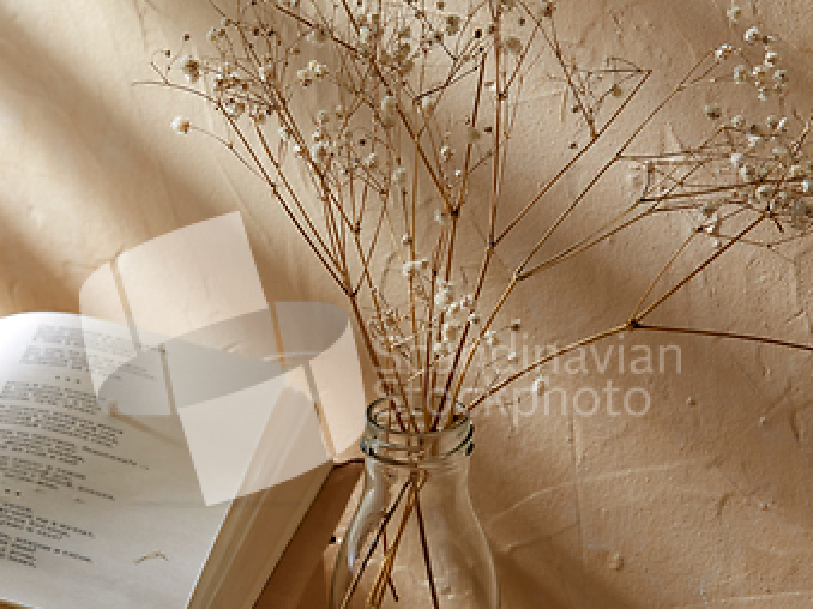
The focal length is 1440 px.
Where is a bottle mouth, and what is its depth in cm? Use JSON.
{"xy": [411, 439], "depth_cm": 50.3}
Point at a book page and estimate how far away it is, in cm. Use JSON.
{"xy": [29, 487], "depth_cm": 56.0}
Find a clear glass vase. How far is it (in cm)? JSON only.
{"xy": [413, 603], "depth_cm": 54.2}
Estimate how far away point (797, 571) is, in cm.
57.4
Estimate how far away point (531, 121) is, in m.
0.581
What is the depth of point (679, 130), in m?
0.551
